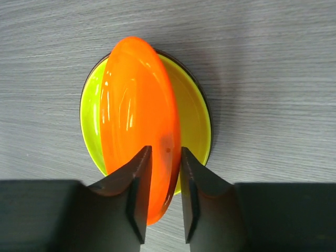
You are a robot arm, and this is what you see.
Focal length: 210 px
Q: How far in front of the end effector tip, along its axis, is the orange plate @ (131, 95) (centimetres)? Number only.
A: 4.8
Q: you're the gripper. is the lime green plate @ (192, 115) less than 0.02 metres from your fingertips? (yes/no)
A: no
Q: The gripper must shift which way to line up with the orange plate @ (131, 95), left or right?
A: left
